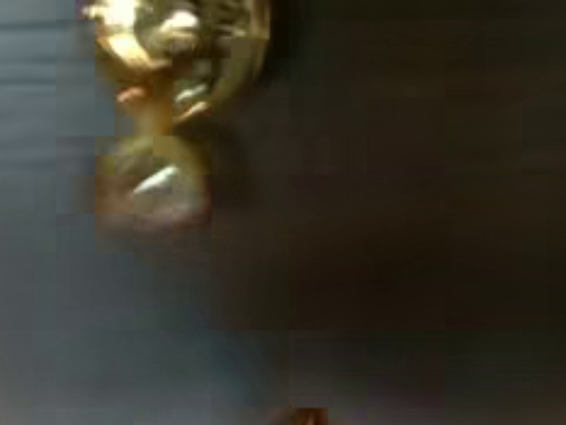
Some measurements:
Operator: How far are point (x=251, y=95) and point (x=402, y=370) from each other? Answer in centimetres. A rough figure will do.
Robot: 5
Operator: Camera distance of point (x=132, y=168)? Answer in centimetres. A rough figure will do.
Robot: 11
Operator: what is distance of point (x=241, y=270) to the camera
Answer in centimetres. A rough figure will do.
Robot: 12
Operator: How far does point (x=402, y=370) lie from the point of view of this shot? Answer in centimetres. A rough figure will do.
Robot: 13
Operator: how far away is point (x=251, y=95) from the camera in this shot
Answer in centimetres. A rough figure will do.
Robot: 12
Operator: does point (x=426, y=329) exceed 21 centimeters in distance from the camera
Robot: no
Operator: Point (x=241, y=270) is how far from point (x=426, y=329)? Answer in centimetres. A rough figure will do.
Robot: 3
Operator: please estimate depth for point (x=474, y=418)
Answer in centimetres. A rough figure will do.
Robot: 13
